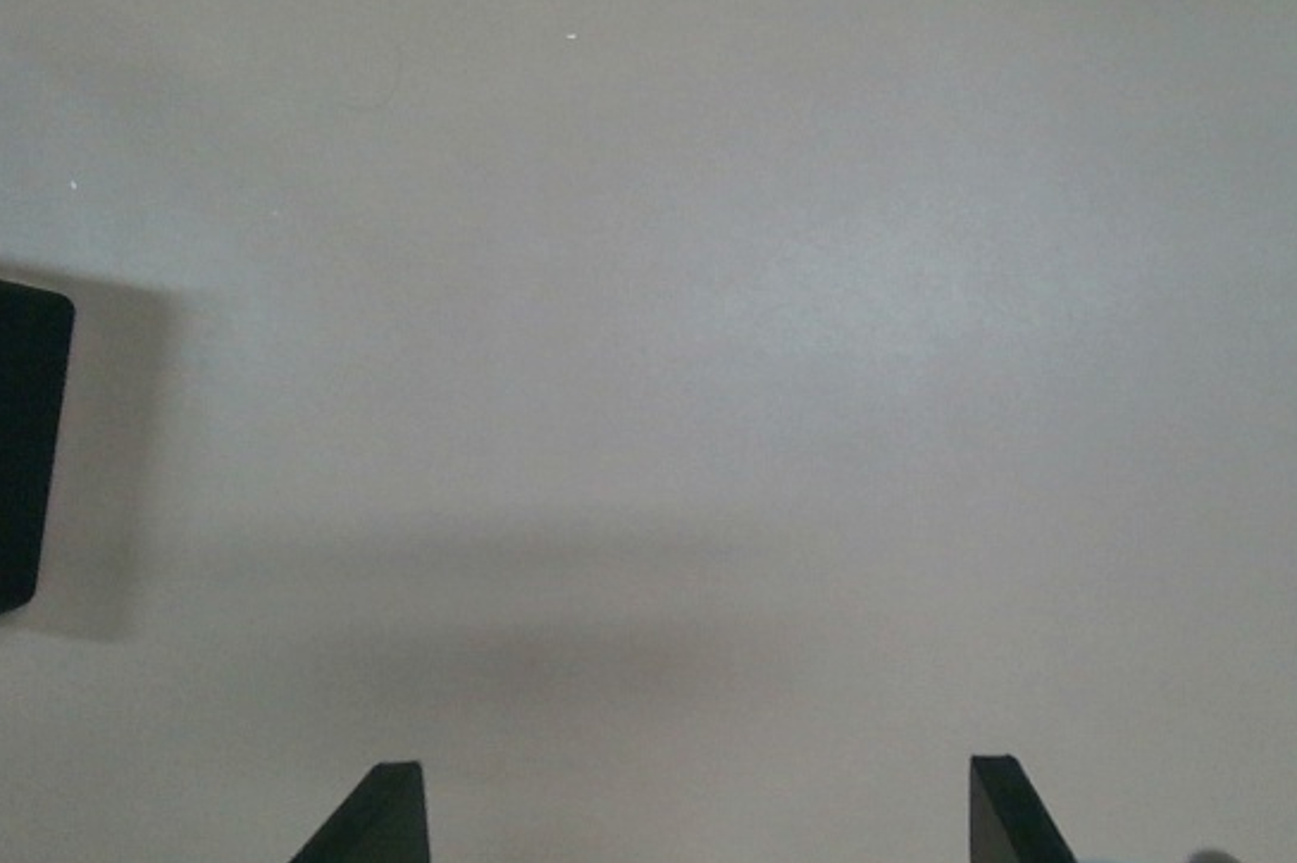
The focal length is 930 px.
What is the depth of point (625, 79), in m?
0.641
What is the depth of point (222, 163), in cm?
64.0
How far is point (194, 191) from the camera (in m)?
0.640
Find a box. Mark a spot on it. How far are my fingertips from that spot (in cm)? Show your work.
Where the fingertips would meet: pixel (698, 773), depth ≈ 16.4 cm
Box: pixel (20, 446), depth ≈ 60.4 cm
Forward = object depth - fingertip depth = 60.4 - 16.4 = 44.0 cm
Right of the fingertips ≈ -47.8 cm
Down from the fingertips ≈ -5.4 cm
Total distance = √(forward² + right² + down²) = √(44.0² + (-47.8)² + (-5.4)²) = 65.2 cm
